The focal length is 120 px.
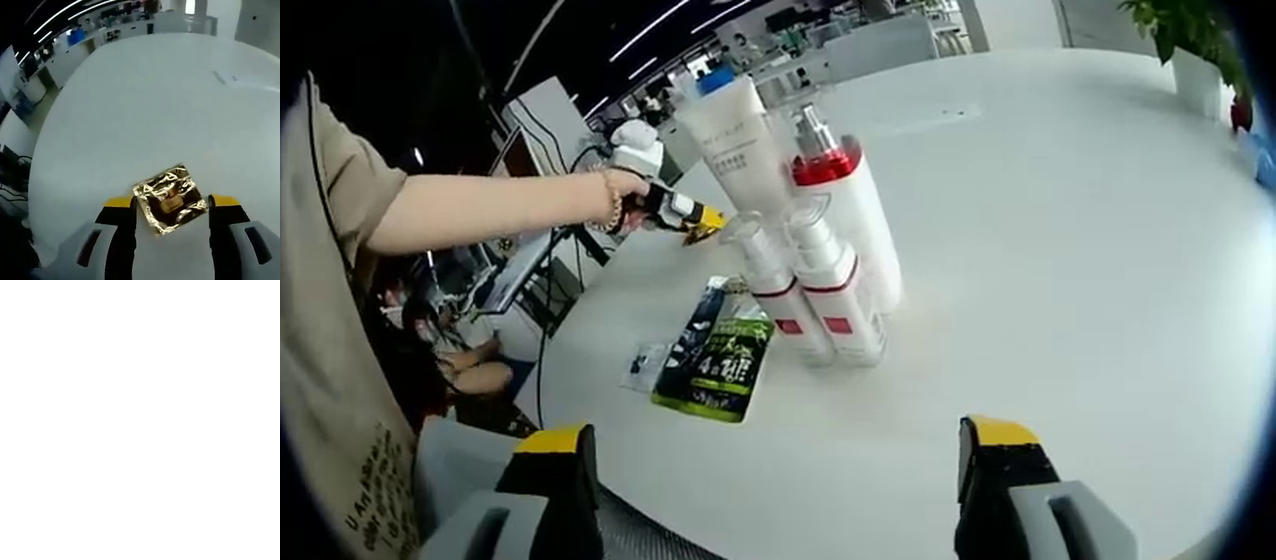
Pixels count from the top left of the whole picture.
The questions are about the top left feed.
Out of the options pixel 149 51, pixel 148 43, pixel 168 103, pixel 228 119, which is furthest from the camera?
pixel 148 43

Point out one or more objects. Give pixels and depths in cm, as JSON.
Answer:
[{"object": "gold sachet", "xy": [169, 198], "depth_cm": 11.2}]

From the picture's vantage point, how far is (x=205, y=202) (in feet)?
0.329

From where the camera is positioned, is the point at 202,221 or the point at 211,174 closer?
the point at 202,221

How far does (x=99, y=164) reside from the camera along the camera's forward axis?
15.6 centimetres

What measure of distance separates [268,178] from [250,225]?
114 millimetres

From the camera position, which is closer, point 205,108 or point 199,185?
point 199,185

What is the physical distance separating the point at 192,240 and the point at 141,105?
0.197 meters

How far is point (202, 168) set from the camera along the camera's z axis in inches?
4.86

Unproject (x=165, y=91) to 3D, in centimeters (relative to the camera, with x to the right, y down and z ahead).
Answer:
(4.1, -8.6, 20.2)

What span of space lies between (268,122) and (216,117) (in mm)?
114

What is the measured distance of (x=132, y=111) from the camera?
0.628ft

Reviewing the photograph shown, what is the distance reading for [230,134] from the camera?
0.441 feet

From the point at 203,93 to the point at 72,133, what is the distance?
241 millimetres

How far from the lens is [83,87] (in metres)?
0.284

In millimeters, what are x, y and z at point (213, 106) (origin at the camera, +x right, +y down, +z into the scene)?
(113, -55, 164)

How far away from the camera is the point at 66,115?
234 millimetres

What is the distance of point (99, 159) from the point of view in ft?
0.526
